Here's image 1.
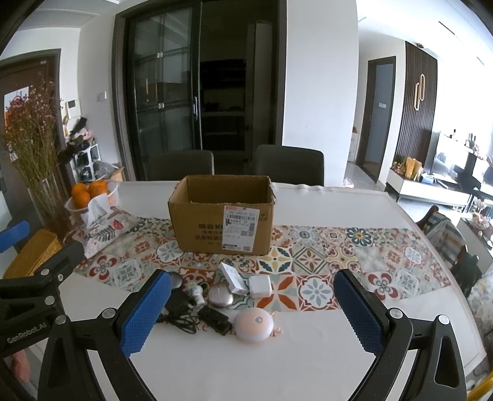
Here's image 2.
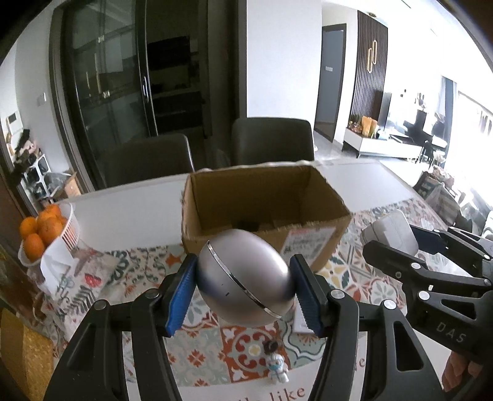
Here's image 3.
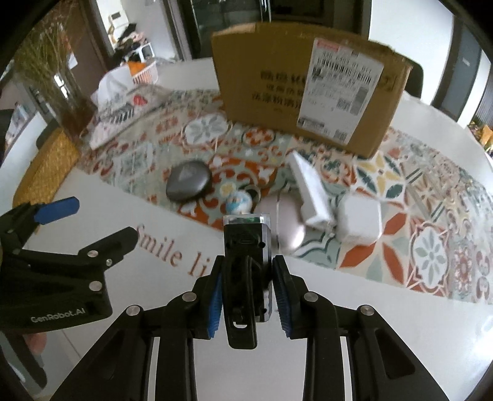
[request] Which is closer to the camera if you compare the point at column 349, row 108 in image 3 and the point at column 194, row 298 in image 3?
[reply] the point at column 194, row 298 in image 3
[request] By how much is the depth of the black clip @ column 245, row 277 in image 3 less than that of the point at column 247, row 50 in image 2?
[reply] 86.9 centimeters
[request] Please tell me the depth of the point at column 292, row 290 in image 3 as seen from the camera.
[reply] approximately 7.9 centimeters
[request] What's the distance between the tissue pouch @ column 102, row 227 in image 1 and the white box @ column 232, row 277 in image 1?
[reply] approximately 43.2 centimeters
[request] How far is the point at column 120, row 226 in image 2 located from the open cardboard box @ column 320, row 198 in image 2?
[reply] approximately 49.2 centimeters
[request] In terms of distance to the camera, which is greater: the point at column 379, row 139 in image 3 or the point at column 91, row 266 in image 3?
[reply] the point at column 379, row 139 in image 3
